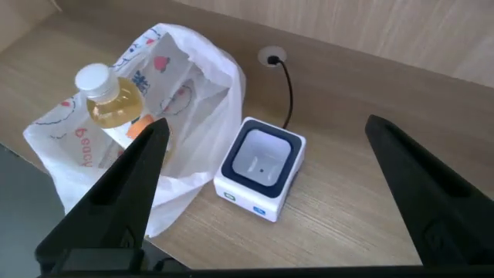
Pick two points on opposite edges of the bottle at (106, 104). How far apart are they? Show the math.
Physical span ≈ 6.5 cm
Edges: (92, 119), (131, 81)
Apparent span = √((131 - 92)² + (119 - 81)²) = 54 px
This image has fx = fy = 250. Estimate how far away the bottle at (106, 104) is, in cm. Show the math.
Depth = focal length · physical span / apparent span = 250 · 6.5 / 54 = 30.1 cm
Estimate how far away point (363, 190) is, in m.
0.370
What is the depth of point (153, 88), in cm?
45.5
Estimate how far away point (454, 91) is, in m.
0.443
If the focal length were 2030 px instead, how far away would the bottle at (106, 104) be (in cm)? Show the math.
Depth = focal length · physical span / apparent span = 2030 · 6.5 / 54 = 244.4 cm
